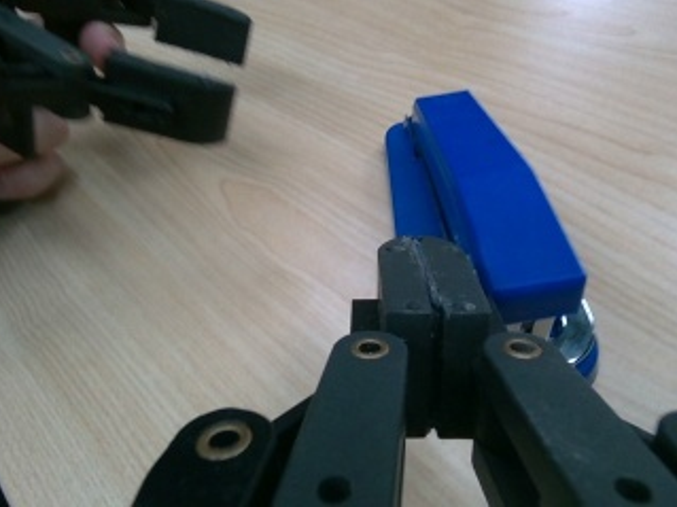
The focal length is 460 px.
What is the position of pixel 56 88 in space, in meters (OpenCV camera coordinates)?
(-0.097, -0.057, 0.168)

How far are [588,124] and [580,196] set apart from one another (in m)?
0.049

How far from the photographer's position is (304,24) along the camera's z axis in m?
0.311

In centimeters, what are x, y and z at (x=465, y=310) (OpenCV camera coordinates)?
(2.1, 0.9, 7.5)

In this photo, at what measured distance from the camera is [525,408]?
5.7cm

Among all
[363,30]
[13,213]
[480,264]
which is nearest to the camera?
[480,264]

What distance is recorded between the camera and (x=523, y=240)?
9.8 cm

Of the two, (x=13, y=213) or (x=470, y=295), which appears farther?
(x=13, y=213)

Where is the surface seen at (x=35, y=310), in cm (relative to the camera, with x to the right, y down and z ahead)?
(-12.2, 2.3, 19.9)

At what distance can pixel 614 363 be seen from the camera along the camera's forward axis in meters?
0.140

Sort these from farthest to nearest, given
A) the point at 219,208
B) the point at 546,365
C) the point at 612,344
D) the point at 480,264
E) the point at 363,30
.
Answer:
the point at 363,30
the point at 219,208
the point at 612,344
the point at 480,264
the point at 546,365

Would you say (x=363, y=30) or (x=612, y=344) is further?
(x=363, y=30)

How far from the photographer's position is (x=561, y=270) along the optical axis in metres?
0.096

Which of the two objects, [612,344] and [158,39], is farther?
[158,39]

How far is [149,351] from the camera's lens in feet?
0.578

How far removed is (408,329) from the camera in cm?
7.7

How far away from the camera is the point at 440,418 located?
79 millimetres

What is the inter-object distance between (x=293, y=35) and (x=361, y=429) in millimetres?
300

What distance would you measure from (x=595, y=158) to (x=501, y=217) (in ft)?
0.422

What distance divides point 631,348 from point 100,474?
17.4cm

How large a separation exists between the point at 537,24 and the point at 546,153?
118 mm

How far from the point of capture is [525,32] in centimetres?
26.4

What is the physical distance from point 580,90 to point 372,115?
0.351ft
